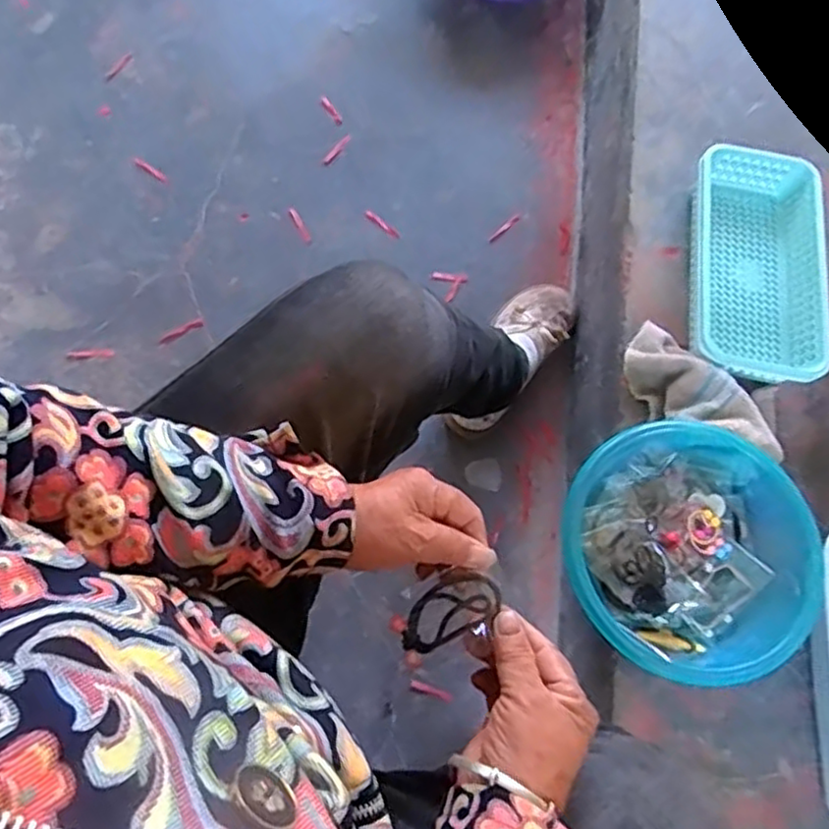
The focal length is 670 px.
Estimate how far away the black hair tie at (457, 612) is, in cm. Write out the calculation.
Endpoints: (409, 612), (500, 612)
Real span ≈ 5.9 cm
Span in pixels = 500 - 409 = 91 px
Distance = focal length × real span / span in pixels = 670 × 5.9 / 91 = 43.4 cm
